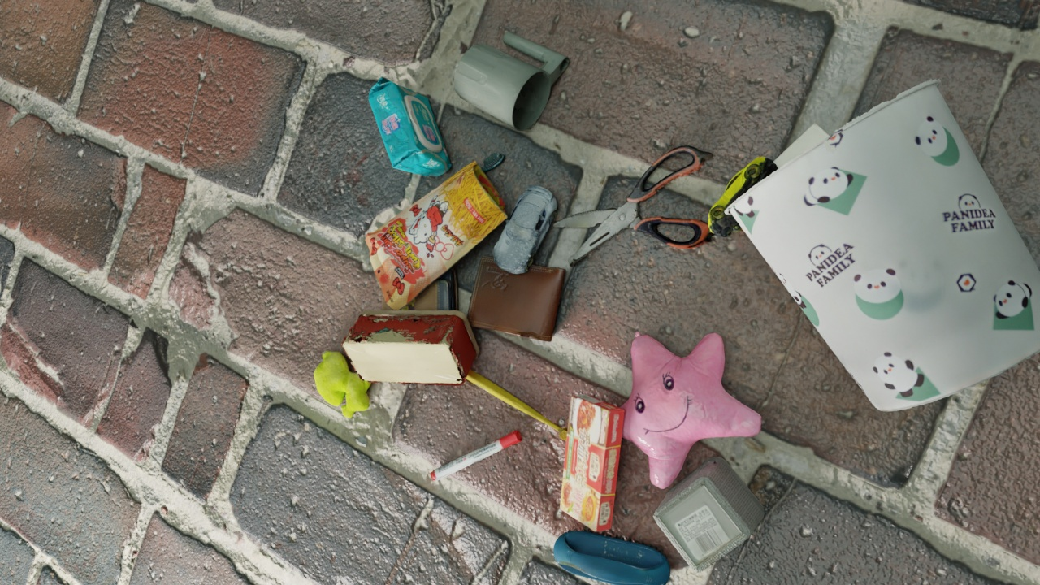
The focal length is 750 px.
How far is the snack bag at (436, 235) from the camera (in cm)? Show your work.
Edge pixels: (375, 276), (497, 191)
Actual span across the view ≈ 20.3 cm
Span in the image = √((497 − 375)² + (276 − 191)²) = 149 px
Distance from the camera = focal length × actual span ÷ span in the image = 750 × 20.3 ÷ 149 = 102.2 cm
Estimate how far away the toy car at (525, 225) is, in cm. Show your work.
Edge pixels: (546, 188), (504, 270)
Actual span across the view ≈ 12.2 cm
Span in the image = √((546 − 504)² + (270 − 188)²) = 92 px
Distance from the camera = focal length × actual span ÷ span in the image = 750 × 12.2 ÷ 92 = 99.5 cm
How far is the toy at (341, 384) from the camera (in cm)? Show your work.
Edge pixels: (322, 356), (369, 406)
Actual span across the view ≈ 10.2 cm
Span in the image = √((369 − 322)² + (406 − 356)²) = 69 px
Distance from the camera = focal length × actual span ÷ span in the image = 750 × 10.2 ÷ 69 = 110.9 cm
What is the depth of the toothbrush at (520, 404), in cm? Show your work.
Edge pixels: (468, 373), (566, 435)
Actual span across the view ≈ 15.5 cm
Span in the image = √((566 − 468)² + (435 − 373)²) = 116 px
Distance from the camera = focal length × actual span ÷ span in the image = 750 × 15.5 ÷ 116 = 100.2 cm
